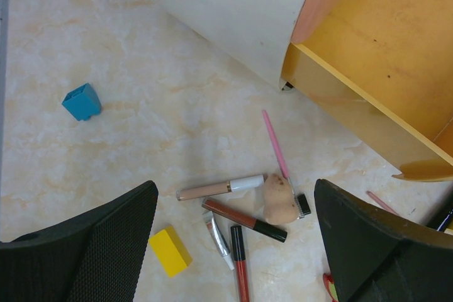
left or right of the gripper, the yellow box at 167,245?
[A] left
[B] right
[A]

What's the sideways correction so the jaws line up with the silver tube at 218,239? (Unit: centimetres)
Left 1.9 centimetres

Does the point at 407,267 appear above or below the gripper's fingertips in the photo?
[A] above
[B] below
[B]

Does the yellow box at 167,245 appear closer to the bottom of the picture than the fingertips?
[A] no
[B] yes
[B]

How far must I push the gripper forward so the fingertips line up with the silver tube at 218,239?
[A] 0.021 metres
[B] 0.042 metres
[B]

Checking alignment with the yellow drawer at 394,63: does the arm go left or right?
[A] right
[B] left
[A]

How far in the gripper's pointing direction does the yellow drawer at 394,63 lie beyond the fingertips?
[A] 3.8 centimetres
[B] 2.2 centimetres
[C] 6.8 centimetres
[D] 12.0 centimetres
[D]

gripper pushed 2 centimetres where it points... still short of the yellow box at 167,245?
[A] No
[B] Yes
[B]

